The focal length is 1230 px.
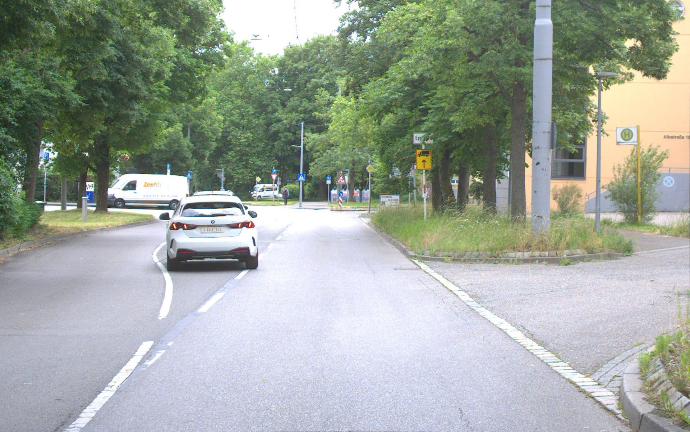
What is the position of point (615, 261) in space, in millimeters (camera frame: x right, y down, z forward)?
(5603, 1015, 25279)

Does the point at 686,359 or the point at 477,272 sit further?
the point at 477,272

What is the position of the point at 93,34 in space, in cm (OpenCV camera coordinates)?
(-454, -321, 2247)

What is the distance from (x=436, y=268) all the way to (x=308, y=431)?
16.5m

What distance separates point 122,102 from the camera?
39.7 m

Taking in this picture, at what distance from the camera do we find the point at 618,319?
14293 millimetres

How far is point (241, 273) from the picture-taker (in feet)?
75.9

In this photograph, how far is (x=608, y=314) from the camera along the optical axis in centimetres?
1476

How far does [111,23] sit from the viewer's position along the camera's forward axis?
2227 cm

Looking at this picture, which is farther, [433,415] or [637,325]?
[637,325]

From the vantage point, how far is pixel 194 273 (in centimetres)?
2323

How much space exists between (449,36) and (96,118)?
18668 mm

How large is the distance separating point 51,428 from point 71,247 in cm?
2559

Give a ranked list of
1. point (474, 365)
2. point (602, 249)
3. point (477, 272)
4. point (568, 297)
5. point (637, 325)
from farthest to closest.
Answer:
point (602, 249)
point (477, 272)
point (568, 297)
point (637, 325)
point (474, 365)

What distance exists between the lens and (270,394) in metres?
9.44

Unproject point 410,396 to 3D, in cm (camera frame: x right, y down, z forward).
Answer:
(52, 140, 939)

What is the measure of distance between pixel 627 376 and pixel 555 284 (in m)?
9.46

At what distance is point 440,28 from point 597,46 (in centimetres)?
387

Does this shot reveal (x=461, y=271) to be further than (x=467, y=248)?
No

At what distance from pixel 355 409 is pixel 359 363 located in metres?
2.37

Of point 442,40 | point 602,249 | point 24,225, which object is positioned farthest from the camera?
point 24,225

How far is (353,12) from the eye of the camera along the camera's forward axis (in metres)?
42.6

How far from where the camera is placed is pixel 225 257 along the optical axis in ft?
76.9
